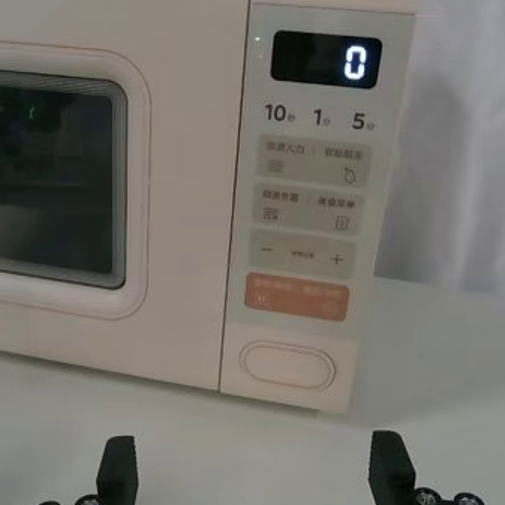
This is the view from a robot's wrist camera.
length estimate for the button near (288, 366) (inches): 2.3
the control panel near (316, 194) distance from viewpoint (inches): 12.3
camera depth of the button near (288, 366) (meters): 0.355
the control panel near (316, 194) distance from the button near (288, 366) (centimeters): 10.8
